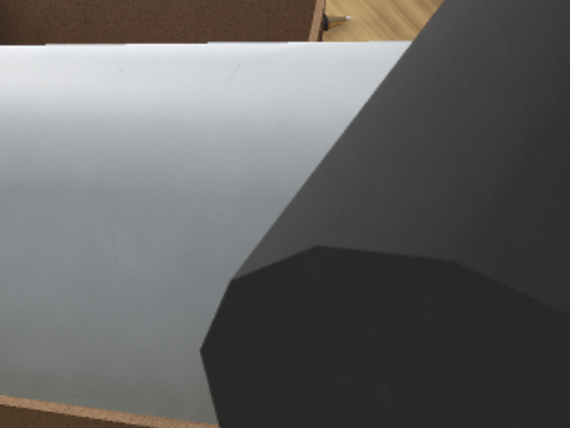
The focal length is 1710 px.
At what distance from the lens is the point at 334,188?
0.250m

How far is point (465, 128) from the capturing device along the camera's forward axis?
0.801 ft

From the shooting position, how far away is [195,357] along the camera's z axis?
29.5 centimetres

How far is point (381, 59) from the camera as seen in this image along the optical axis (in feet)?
0.948
